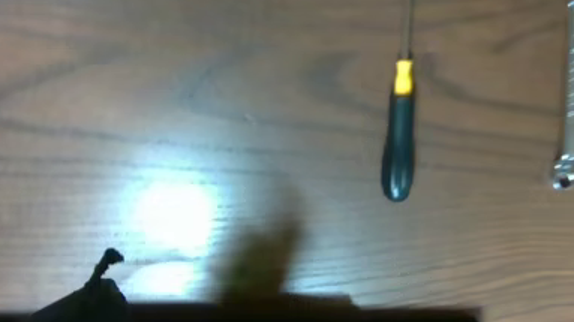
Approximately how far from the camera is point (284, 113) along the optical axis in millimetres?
351

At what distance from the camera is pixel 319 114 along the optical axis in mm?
349

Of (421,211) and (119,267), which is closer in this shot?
(421,211)

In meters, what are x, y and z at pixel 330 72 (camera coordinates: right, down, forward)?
(0.032, -0.062, 0.341)

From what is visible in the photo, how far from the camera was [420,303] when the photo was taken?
0.38 m

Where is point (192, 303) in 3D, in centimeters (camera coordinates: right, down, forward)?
(-7.1, 11.0, 39.4)

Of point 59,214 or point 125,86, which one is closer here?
point 125,86

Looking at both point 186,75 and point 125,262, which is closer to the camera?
point 186,75

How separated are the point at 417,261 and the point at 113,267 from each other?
0.759 ft

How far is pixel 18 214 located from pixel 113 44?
14.7 centimetres

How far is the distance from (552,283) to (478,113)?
0.501ft

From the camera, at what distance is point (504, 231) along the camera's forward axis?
35.6cm

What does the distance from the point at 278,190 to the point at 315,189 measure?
1.09 inches

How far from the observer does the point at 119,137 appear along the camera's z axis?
367 millimetres

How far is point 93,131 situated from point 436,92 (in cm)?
24.7

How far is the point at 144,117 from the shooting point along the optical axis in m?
0.36

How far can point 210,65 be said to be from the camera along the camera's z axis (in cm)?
34.8

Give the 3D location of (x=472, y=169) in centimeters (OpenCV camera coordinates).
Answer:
(13.8, 0.7, 34.7)

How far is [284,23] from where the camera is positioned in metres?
0.34

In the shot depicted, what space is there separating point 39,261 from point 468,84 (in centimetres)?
34.5

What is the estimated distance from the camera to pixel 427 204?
357 mm
